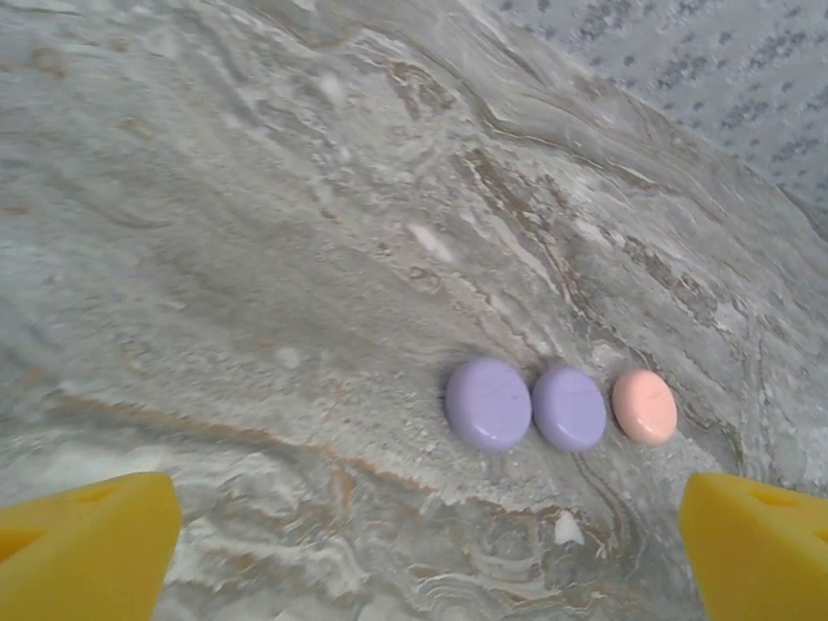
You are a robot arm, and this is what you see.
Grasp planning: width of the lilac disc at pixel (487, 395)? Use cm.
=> I'd put it at 4.8 centimeters.
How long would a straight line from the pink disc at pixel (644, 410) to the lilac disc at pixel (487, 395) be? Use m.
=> Looks like 0.126 meters.
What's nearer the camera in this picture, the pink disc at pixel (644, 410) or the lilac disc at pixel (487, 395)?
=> Should be the lilac disc.
